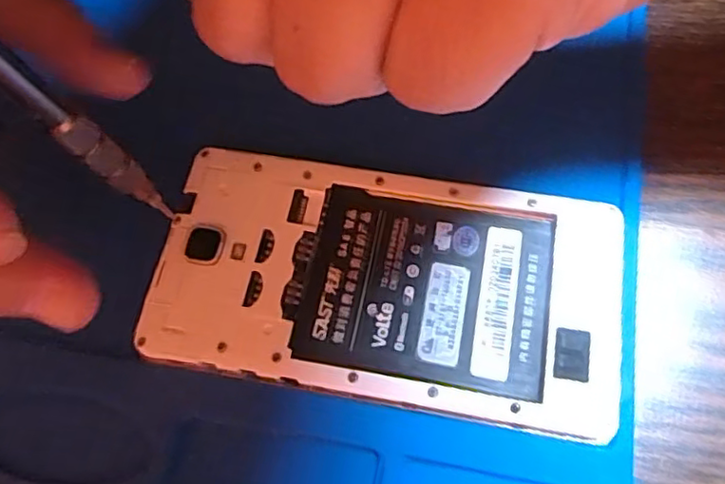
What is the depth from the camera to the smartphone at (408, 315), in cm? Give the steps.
Edges: (163, 244), (623, 330)
Real size parallel to the image plane ≈ 14.4 cm
Size in the image = sqrt((623 - 163)^2 + (330 - 244)^2) = 468 px
Focal length ≈ 620 px
Distance from the camera = focal length * real size / size in the image = 620 * 14.4 / 468 = 19.1 cm
